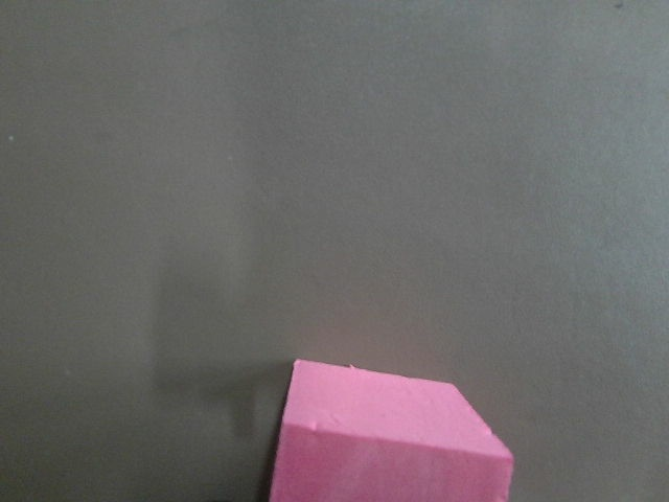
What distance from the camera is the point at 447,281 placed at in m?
0.182

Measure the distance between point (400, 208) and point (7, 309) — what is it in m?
0.150

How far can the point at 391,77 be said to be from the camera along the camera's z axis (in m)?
0.177

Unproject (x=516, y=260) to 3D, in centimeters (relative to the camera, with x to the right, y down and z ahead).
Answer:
(6.8, 0.4, 18.2)

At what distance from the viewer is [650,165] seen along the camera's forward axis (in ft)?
0.594

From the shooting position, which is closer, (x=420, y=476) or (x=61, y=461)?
(x=420, y=476)

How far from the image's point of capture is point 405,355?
18.3cm

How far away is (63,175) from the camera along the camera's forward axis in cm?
17.6

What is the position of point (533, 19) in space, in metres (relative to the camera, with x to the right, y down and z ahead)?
(0.073, -0.085, 0.177)

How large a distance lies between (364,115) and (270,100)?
0.035 metres

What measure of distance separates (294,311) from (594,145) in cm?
12.8

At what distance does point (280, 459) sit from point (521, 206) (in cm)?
12.3

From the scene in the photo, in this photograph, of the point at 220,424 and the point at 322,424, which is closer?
the point at 322,424

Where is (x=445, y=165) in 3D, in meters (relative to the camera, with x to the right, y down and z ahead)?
(0.041, -0.031, 0.179)

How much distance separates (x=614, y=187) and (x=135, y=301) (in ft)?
0.603

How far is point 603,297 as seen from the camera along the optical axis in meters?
0.183

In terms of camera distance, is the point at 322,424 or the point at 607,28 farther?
the point at 607,28

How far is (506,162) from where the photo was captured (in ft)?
0.590

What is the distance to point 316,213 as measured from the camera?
0.179m

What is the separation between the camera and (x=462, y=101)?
0.585 ft

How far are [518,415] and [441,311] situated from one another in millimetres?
51
